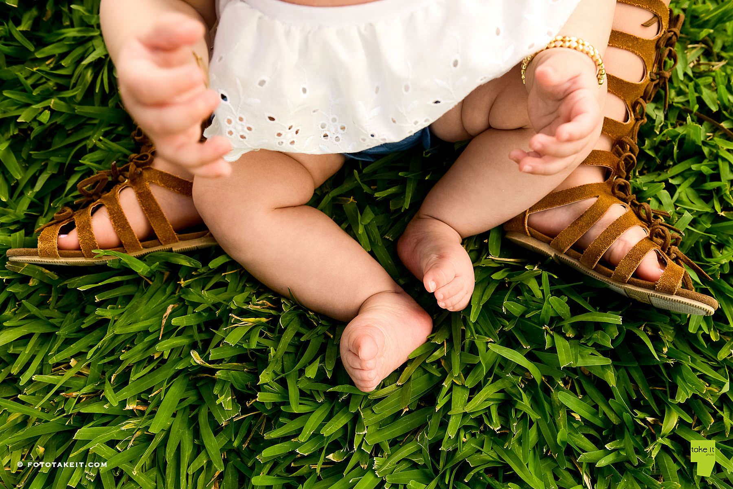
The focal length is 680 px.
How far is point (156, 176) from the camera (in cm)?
62.0
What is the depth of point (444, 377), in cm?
56.9
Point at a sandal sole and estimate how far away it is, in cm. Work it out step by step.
Pixel: (616, 286)
Edge pixels: (506, 236), (709, 315)
Size in the image = √((709 − 506)² + (315 − 236)²) = 218 px
Physical size ≈ 17.7 cm
Distance = focal length × physical size ÷ size in the image = 680 × 17.7 ÷ 218 = 55.2 cm
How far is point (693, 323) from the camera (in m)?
0.572
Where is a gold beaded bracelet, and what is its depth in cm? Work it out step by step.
Pixel: (571, 45)
Edge pixels: (523, 59), (600, 56)
Size in the image = √((600 − 523)² + (59 − 56)²) = 77 px
Physical size ≈ 5.5 cm
Distance = focal length × physical size ÷ size in the image = 680 × 5.5 ÷ 77 = 48.6 cm
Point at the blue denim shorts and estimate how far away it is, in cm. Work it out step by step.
Pixel: (393, 146)
Edge pixels: (347, 157), (429, 135)
Size in the image = √((429 − 347)² + (157 − 135)²) = 85 px
Physical size ≈ 7.7 cm
Distance = focal length × physical size ÷ size in the image = 680 × 7.7 ÷ 85 = 61.6 cm
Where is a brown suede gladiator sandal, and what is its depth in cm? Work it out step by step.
Pixel: (117, 216)
Edge pixels: (8, 256), (191, 186)
Size in the image = √((191 − 8)² + (256 − 186)²) = 196 px
Physical size ≈ 17.9 cm
Distance = focal length × physical size ÷ size in the image = 680 × 17.9 ÷ 196 = 62.1 cm
